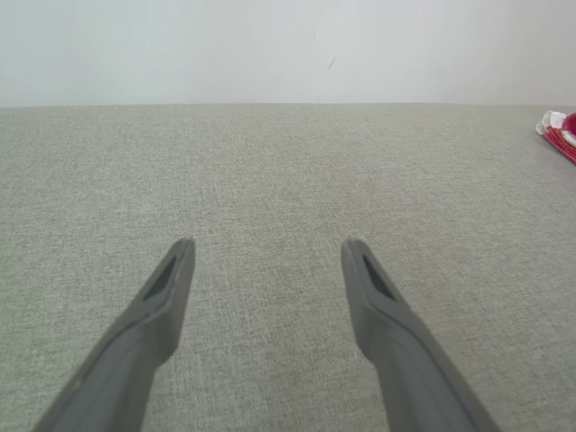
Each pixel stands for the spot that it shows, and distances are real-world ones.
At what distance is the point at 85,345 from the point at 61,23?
429mm

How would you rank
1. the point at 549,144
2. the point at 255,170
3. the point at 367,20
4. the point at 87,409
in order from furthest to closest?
1. the point at 367,20
2. the point at 549,144
3. the point at 255,170
4. the point at 87,409

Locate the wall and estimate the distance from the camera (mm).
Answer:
(233,25), 470 mm

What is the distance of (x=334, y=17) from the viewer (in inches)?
19.73

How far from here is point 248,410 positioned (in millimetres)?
135

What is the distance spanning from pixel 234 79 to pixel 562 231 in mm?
418

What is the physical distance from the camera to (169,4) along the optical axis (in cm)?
43.4

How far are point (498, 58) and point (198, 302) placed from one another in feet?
2.170

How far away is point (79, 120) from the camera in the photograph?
0.966ft

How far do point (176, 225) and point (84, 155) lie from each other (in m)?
0.100

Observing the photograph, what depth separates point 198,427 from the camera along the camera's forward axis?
128 mm

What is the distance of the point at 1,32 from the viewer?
39.6 centimetres

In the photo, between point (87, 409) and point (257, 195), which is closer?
point (87, 409)

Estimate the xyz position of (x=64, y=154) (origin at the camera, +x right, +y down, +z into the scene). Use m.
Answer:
(-0.152, -0.042, 0.241)

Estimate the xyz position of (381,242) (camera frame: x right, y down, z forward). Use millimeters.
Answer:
(51, 15, 211)

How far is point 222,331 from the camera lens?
155mm

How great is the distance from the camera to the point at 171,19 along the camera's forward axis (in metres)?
0.443

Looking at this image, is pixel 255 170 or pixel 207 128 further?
pixel 207 128
